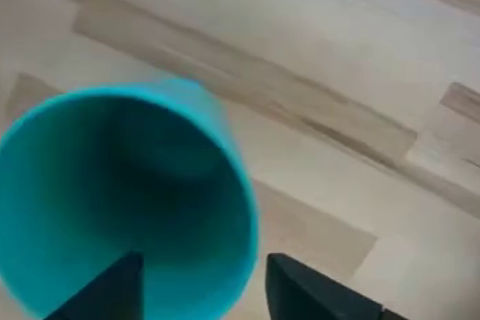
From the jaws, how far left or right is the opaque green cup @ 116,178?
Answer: For the opaque green cup @ 116,178: 3.9 cm to the left.
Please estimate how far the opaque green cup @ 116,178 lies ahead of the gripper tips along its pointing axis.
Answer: I'd say 10.8 cm.
